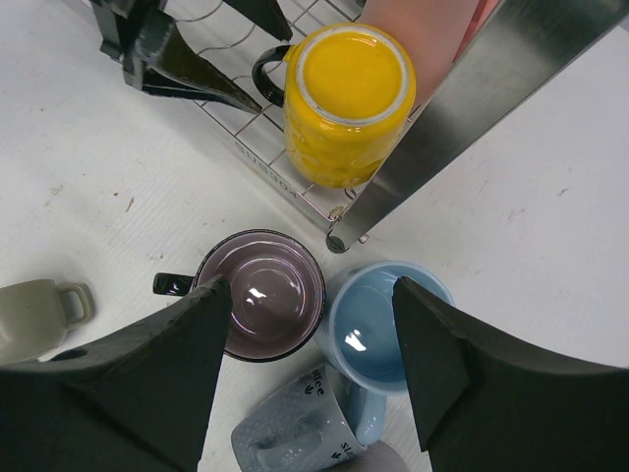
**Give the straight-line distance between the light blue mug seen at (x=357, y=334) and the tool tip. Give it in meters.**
Approximately 0.148m

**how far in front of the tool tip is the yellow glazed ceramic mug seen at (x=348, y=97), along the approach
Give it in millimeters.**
Approximately 131mm

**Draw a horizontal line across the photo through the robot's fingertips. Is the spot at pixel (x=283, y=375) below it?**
Yes

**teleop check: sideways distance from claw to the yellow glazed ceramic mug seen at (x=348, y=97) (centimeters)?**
Right 2.1cm

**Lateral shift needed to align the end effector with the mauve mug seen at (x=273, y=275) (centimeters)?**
Left 3.6cm

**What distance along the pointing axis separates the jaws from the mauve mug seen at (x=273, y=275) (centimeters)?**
Approximately 10.7cm

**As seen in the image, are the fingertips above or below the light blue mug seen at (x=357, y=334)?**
Above

